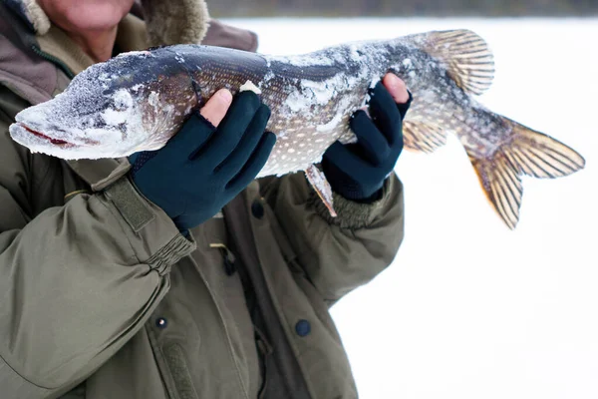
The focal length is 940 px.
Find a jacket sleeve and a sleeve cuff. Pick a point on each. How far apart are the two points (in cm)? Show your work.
Jacket sleeve: pixel (338, 235), depth ≈ 126.0 cm
Sleeve cuff: pixel (148, 227), depth ≈ 97.1 cm
Offset in the image plane ≈ 21.1 cm
Depth offset = 126.0 − 97.1 = 28.9 cm
Distance = √(offset in the image plane² + depth offset²) = √(21.1² + 28.9²) = 35.8 cm
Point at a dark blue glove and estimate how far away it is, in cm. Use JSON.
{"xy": [205, 163], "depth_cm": 97.1}
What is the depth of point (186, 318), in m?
1.090
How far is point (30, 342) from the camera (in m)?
0.934
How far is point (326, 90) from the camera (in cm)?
107.2
